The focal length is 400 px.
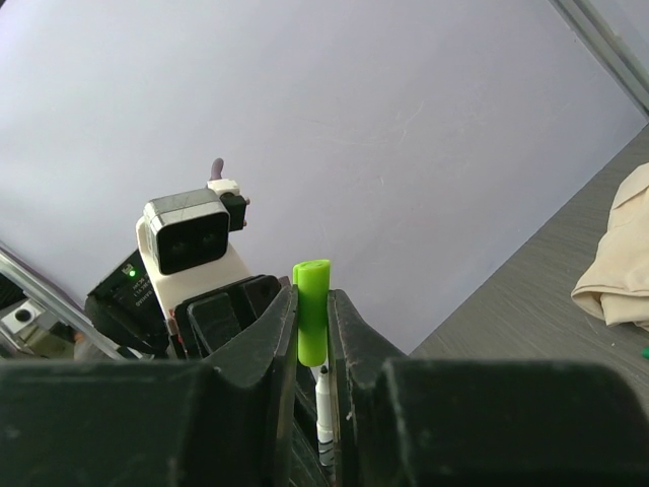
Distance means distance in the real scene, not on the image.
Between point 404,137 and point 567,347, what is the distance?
0.434m

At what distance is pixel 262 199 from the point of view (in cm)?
74.3

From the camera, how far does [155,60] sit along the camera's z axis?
26.85 inches

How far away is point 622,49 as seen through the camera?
686 millimetres

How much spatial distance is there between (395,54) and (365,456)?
75.6 cm

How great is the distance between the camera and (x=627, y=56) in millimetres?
688

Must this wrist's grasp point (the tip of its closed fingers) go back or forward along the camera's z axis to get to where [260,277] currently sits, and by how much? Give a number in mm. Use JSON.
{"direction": "forward", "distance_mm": 94}

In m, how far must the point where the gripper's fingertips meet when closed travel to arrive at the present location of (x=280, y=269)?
0.628

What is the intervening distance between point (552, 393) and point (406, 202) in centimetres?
74.4

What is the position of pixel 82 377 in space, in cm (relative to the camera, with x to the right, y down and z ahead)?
(-2.0, 1.1, 3.3)

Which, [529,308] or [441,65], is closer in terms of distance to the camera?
[529,308]

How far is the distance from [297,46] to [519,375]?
74.9cm

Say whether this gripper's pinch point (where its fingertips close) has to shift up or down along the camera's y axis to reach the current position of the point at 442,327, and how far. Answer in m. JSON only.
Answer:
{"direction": "down", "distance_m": 0.126}

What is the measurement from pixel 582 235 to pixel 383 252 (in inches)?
12.86

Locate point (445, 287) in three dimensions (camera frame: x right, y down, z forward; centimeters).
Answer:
(25.2, 7.9, 79.3)

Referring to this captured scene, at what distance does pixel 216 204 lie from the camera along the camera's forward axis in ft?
0.748

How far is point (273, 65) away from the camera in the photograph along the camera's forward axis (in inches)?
27.26

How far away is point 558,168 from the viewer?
2.465 ft

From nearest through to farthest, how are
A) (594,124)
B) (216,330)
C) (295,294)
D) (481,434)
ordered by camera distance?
(481,434) → (295,294) → (216,330) → (594,124)

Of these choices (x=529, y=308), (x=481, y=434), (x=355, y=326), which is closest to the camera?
(x=481, y=434)

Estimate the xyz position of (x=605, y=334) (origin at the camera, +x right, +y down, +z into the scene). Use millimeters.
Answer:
(325, 98, 447)

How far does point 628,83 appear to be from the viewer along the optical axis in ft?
2.326

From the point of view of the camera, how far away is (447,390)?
3.3 centimetres

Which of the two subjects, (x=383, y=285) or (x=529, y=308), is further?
(x=383, y=285)

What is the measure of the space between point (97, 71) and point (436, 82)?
59.4cm

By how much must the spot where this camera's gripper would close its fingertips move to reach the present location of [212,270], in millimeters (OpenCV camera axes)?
(-65, -4, 103)

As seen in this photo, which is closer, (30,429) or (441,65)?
(30,429)
